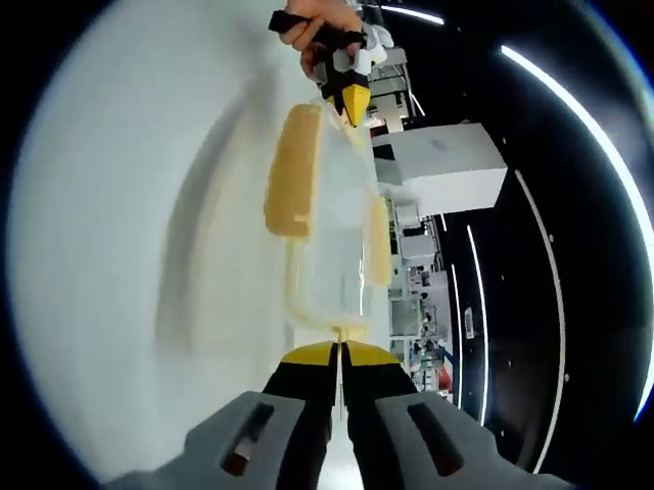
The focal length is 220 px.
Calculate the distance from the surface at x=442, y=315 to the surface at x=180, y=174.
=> 769.6 cm
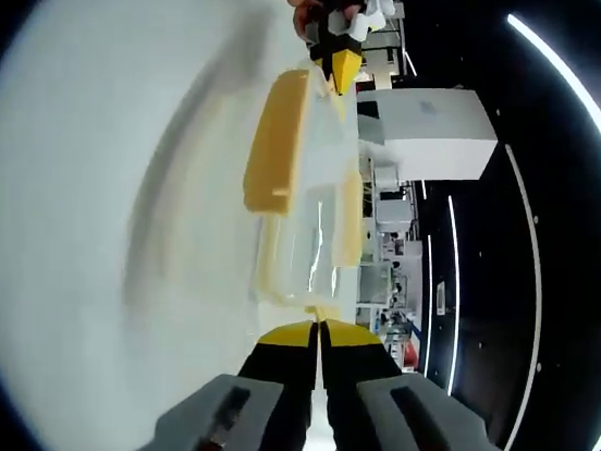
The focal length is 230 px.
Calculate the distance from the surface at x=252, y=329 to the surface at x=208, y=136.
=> 18.9 cm
